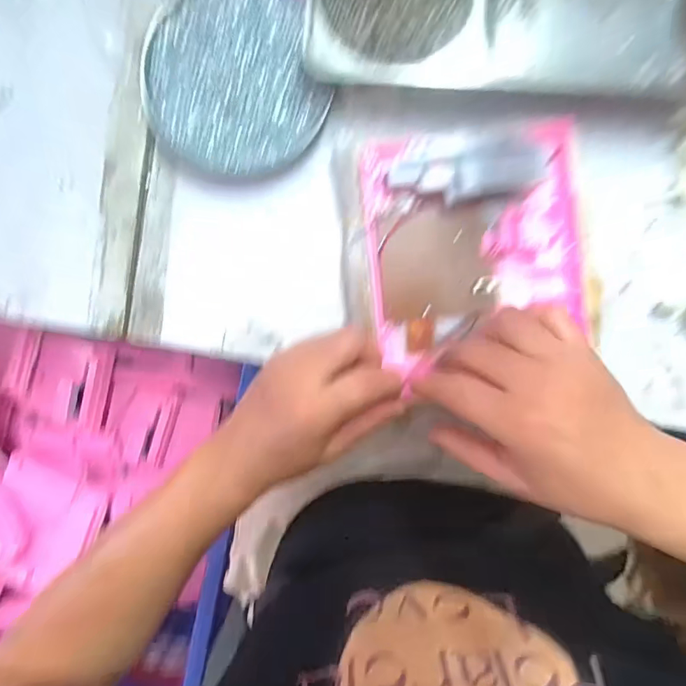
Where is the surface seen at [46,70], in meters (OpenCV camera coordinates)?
(-0.223, -0.206, 0.335)

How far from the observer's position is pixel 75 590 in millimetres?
295

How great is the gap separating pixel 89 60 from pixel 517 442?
0.39 m

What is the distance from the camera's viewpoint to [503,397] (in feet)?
0.79

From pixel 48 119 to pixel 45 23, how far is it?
2.74 inches

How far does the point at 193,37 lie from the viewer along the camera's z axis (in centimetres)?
31.9

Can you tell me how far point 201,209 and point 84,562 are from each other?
0.26m

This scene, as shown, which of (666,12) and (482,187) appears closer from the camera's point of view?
(482,187)

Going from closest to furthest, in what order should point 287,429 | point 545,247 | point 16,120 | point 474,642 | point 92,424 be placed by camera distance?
point 474,642
point 287,429
point 545,247
point 16,120
point 92,424

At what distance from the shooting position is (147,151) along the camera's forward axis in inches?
13.30

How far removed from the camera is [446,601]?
0.24 meters

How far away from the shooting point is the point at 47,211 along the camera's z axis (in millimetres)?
343

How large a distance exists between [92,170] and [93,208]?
0.03 m

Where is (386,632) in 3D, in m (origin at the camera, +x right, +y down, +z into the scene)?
(0.021, 0.140, 0.222)

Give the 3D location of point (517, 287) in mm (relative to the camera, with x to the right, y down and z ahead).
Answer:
(116, -37, 310)

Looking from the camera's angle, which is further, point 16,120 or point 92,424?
point 92,424

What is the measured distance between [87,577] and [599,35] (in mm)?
511

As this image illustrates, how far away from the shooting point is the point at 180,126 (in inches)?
12.79

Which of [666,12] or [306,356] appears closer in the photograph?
[306,356]

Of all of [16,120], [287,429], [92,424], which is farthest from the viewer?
[92,424]

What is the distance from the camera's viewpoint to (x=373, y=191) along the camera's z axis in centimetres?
29.7

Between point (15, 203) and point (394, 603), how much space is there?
385 mm

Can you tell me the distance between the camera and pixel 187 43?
32.0 cm
